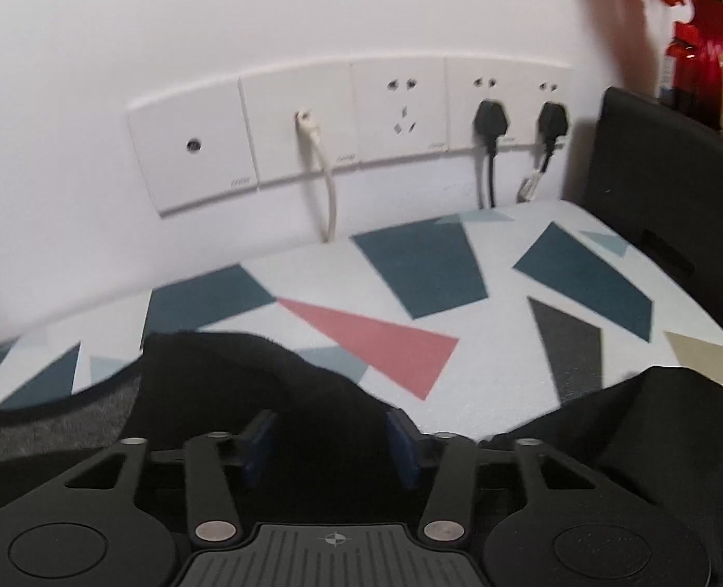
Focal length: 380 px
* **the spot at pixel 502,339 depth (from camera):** 23.4 centimetres
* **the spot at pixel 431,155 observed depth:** 33.0 centimetres
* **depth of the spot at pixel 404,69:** 27.6 centimetres
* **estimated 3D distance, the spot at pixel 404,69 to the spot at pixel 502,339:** 21.9 centimetres
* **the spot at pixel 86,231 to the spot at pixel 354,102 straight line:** 23.8 centimetres
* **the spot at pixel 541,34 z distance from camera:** 29.4 centimetres
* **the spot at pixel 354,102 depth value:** 27.8 centimetres
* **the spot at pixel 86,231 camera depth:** 25.7 centimetres
